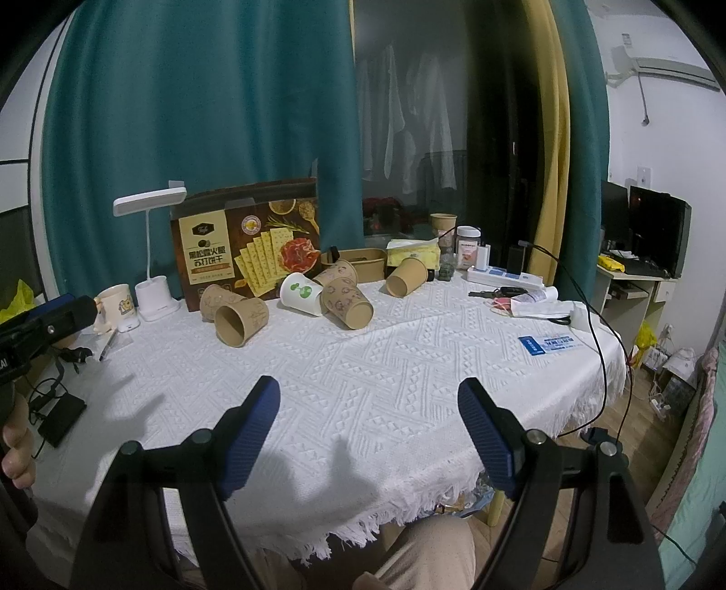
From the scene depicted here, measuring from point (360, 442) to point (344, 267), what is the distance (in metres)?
0.397

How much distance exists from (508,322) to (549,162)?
2.446ft

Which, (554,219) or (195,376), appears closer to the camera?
(195,376)

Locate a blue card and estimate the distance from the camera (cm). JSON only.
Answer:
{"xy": [549, 343], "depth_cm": 39.1}

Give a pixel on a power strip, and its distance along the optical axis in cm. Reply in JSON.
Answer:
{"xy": [504, 275], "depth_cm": 60.6}

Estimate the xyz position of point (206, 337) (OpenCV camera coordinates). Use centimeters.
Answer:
(-29.7, 6.1, 45.4)

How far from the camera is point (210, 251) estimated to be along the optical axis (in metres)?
0.519

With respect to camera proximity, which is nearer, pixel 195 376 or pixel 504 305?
pixel 195 376

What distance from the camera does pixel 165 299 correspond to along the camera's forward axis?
558mm

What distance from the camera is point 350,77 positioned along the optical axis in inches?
19.11

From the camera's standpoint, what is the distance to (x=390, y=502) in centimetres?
21.6

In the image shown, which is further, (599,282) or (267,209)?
(599,282)

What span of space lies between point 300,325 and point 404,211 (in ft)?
3.181

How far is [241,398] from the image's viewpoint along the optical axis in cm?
31.9

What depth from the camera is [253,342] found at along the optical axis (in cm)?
44.2

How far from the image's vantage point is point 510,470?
2.43 inches

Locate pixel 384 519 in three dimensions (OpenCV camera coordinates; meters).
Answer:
(0.019, 0.231, 0.233)

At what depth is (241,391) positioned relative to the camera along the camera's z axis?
33.0 centimetres

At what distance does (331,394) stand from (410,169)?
126.8 cm
